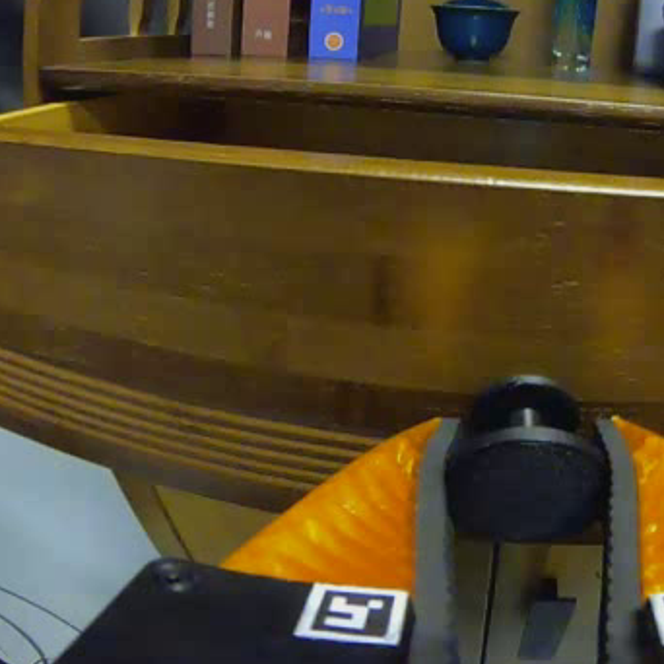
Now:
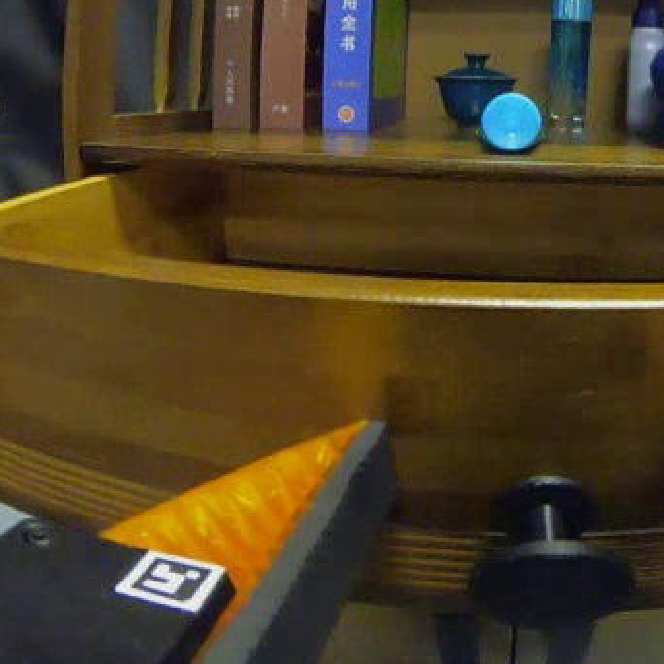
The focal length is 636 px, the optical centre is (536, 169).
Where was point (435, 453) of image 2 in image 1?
moved
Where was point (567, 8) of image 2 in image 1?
out of view
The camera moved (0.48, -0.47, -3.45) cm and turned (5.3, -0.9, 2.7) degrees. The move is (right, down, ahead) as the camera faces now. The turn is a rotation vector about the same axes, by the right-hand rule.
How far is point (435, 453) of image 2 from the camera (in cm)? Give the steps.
In image 1: it moved, so can't triangulate
Depth by eye ≈ 14.5 cm
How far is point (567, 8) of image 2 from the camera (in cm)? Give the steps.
In image 1: out of view, so can't triangulate
Depth by eye ≈ 53.7 cm
